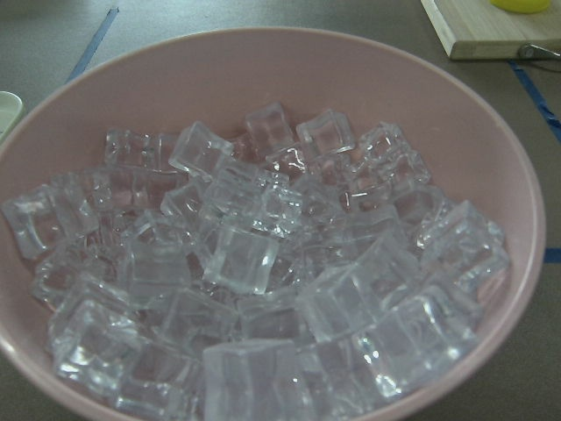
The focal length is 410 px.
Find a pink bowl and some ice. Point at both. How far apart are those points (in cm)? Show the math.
Pink bowl: at (211, 78), depth: about 22.1 cm
Ice: at (199, 153), depth: about 20.9 cm
Offset across the image: about 4.3 cm
Depth offset = 22.1 - 20.9 = 1.2 cm
Total distance = sqrt(offset across the image^2 + depth offset^2) = sqrt(4.3^2 + 1.2^2) = 4.5 cm
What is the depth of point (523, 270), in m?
0.134
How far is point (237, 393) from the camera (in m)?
0.111
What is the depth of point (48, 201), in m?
0.166
